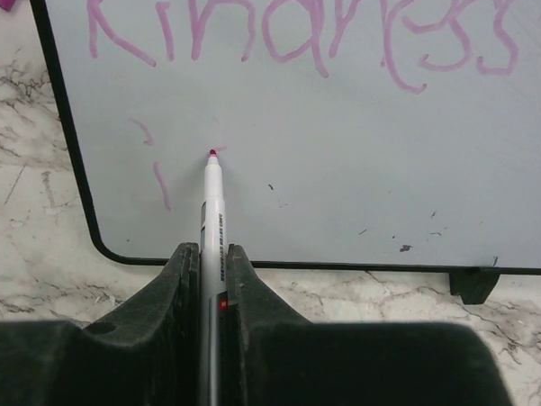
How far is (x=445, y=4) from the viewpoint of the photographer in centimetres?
15.4

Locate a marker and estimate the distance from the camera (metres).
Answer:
[213, 211], 0.154 metres

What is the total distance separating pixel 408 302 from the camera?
27.3 centimetres

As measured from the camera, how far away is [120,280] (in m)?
0.246

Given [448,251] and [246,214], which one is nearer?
[246,214]

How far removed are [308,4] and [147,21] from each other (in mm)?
62

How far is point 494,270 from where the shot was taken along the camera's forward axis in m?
0.248

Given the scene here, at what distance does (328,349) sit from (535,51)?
0.183 metres

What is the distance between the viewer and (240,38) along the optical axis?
15.5 cm

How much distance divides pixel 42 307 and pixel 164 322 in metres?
0.203

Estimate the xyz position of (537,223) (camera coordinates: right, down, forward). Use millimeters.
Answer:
(147, 12, 231)

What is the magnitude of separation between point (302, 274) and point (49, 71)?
0.190 metres

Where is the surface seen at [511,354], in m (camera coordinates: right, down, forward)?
(0.160, 0.101, 0.276)

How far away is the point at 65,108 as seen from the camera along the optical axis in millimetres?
165

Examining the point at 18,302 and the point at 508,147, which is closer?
the point at 508,147

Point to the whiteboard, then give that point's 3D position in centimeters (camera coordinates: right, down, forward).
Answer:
(385, 166), at (5.6, -1.8, 19.9)

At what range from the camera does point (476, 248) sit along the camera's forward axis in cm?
24.1

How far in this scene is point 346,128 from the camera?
18.4 centimetres

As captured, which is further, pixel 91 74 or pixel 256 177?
pixel 256 177
